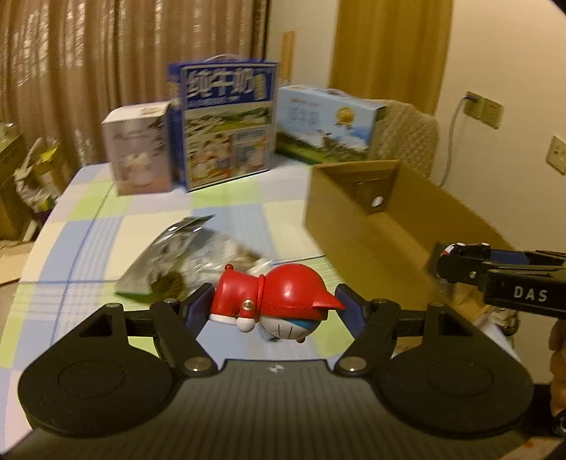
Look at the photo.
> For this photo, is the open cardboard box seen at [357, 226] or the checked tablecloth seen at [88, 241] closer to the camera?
The nearer one is the open cardboard box.
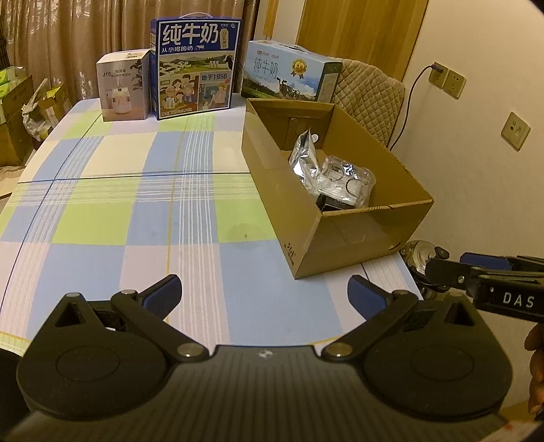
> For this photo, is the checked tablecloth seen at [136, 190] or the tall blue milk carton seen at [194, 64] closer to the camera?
The nearer one is the checked tablecloth.
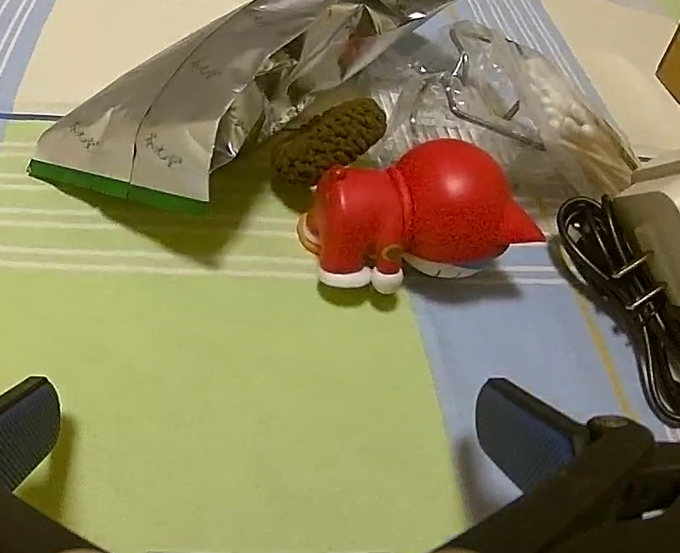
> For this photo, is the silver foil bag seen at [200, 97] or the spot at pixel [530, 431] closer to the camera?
The nearer one is the spot at pixel [530, 431].
